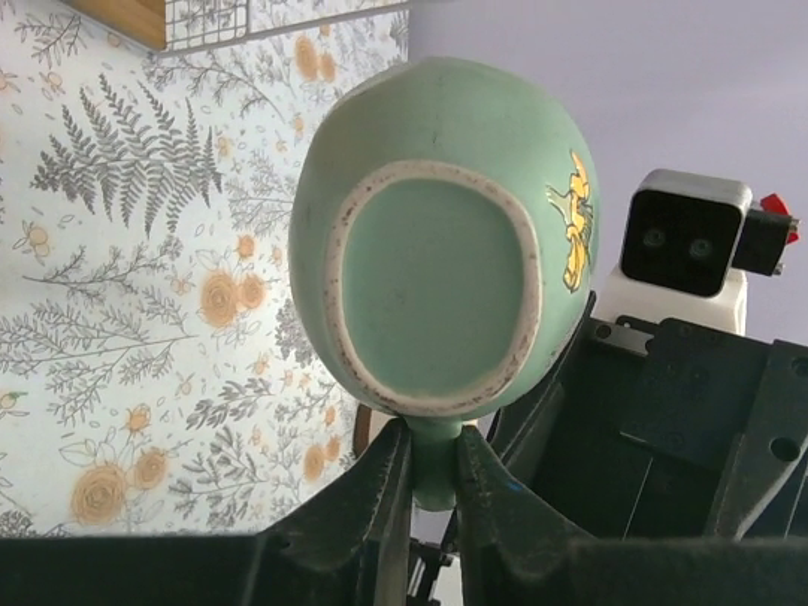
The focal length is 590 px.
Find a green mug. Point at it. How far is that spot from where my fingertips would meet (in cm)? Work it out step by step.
Where the fingertips would meet: at (434, 434), depth ≈ 14.9 cm
Green mug: at (442, 235), depth ≈ 10.8 cm
Forward = object depth − fingertip depth = 10.8 − 14.9 = -4.1 cm
Right of the fingertips ≈ 0.2 cm
Down from the fingertips ≈ -4.2 cm
Distance = √(forward² + right² + down²) = √((-4.1)² + 0.2² + (-4.2)²) = 5.9 cm
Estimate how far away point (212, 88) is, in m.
0.45
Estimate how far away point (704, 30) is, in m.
0.69
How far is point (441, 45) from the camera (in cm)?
79.8
